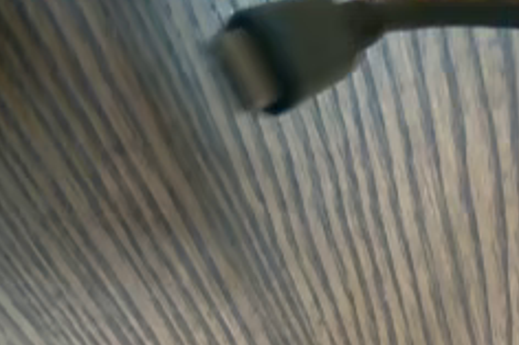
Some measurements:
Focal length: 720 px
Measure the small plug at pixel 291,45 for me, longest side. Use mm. About 28 millimetres, I think.
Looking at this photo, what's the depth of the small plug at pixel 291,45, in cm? The depth is 12.2 centimetres.
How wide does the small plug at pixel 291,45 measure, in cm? Close to 1.7 centimetres.
